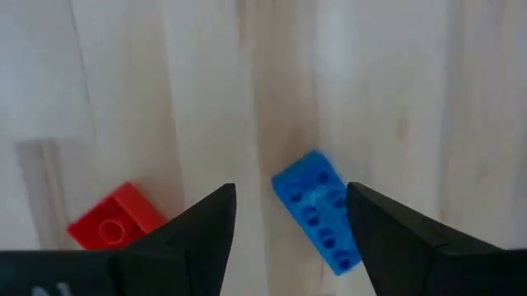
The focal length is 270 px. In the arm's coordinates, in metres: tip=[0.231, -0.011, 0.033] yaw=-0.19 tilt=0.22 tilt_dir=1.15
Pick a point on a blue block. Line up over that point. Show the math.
Blue block: at (310, 188)
Spot straight below the gripper: (283, 172)
Error right in the image ≈ 0.013 m
Error up in the image ≈ -0.007 m
Image right, in the arm's axes = (cos(yaw), sin(yaw)) = (cos(-0.19), sin(-0.19)) = (0.982, -0.189)
Image up, in the arm's axes = (-sin(yaw), cos(yaw)) = (0.189, 0.982)
Move = error right × image right + error up × image up = 0.013 × (0.982, -0.189) + (-0.007) × (0.189, 0.982) = (0.011, -0.009) m
New position = tip + move = (0.231, -0.011) + (0.011, -0.009) = (0.242, -0.020) m
Length of the move = √(0.011² + (-0.009)²) = 0.014 m
Already lined up (within 0.02 m)? 0.014 < 0.02, so yes
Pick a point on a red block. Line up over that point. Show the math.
Red block: at (123, 218)
Spot straight below the gripper: (283, 172)
Error right in the image ≈ -0.083 m
Error up in the image ≈ -0.021 m
Image right, in the arm's axes = (cos(yaw), sin(yaw)) = (cos(-0.19), sin(-0.19)) = (0.982, -0.189)
Image up, in the arm's axes = (-sin(yaw), cos(yaw)) = (0.189, 0.982)
Move = error right × image right + error up × image up = -0.083 × (0.982, -0.189) + (-0.021) × (0.189, 0.982) = (-0.085, -0.005) m
New position = tip + move = (0.231, -0.011) + (-0.085, -0.005) = (0.146, -0.016) m
Length of the move = √((-0.085)² + (-0.005)²) = 0.085 m
Already lined up (within 0.02 m)? 0.085 ≥ 0.02, so no
